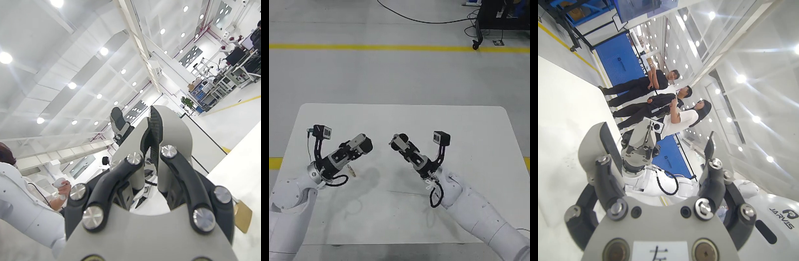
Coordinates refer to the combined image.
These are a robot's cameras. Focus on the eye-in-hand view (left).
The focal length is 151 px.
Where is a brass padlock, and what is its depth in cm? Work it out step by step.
Location: (243, 215)
Edges: (241, 201), (244, 233)
Span in pixels = sqrt((244 - 241)^2 + (233 - 201)^2) = 32 px
Real span: about 5.4 cm
Depth = focal length * real span / span in pixels = 151 * 5.4 / 32 = 25.5 cm
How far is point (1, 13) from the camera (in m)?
2.018
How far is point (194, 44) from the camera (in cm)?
627.6
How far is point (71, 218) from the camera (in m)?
0.062
